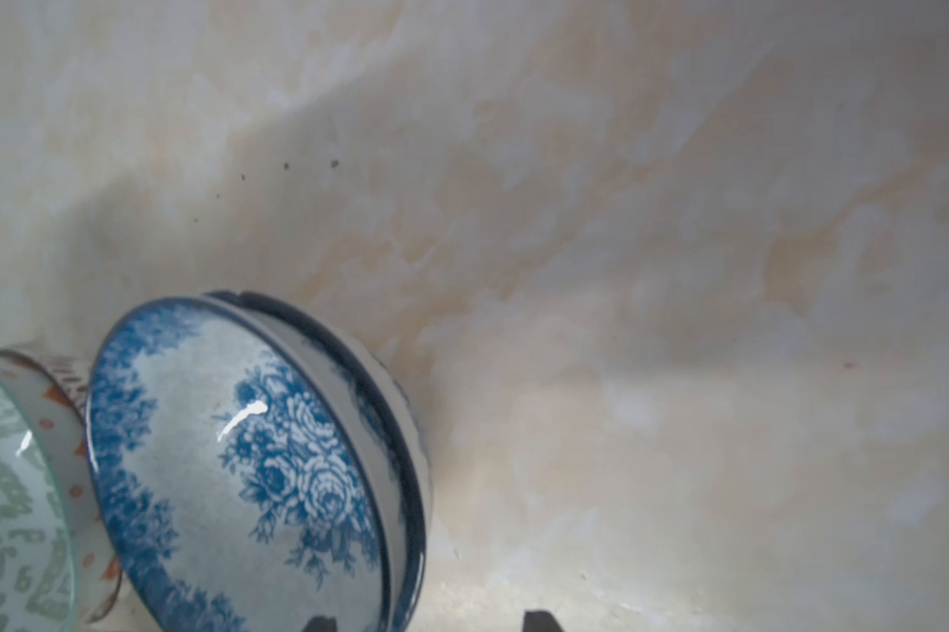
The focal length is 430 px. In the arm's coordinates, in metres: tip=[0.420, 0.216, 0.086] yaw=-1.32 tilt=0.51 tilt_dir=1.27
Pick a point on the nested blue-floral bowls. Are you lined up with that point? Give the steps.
Nested blue-floral bowls: at (240, 477)
Spot straight below the gripper: (507, 479)
Offset right in the image ≈ -0.097 m
Offset up in the image ≈ -0.003 m
Image right, in the arm's axes = (cos(yaw), sin(yaw)) = (cos(-1.32), sin(-1.32)) = (0.248, -0.969)
Image up, in the arm's axes = (-sin(yaw), cos(yaw)) = (0.969, 0.248)
Move = offset right × image right + offset up × image up = -0.097 × (0.248, -0.969) + (-0.003) × (0.969, 0.248) = (-0.027, 0.093) m
Goal = tip + move = (0.420, 0.216) + (-0.027, 0.093) = (0.393, 0.309) m
Length of the move = √((-0.027)² + 0.093²) = 0.097 m
Lined up (within 0.02 m)? 0.097 ≥ 0.02, so no
